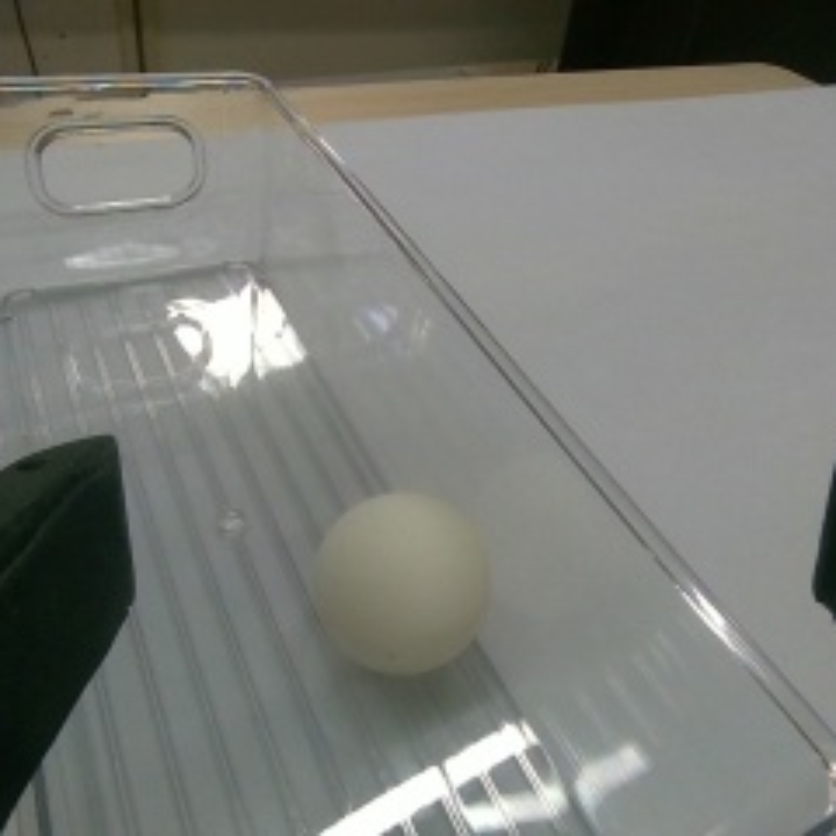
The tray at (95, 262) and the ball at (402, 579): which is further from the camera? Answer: The tray.
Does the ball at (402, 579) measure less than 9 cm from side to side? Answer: Yes.
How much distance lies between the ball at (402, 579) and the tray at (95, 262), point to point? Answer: Approx. 19.5 cm.
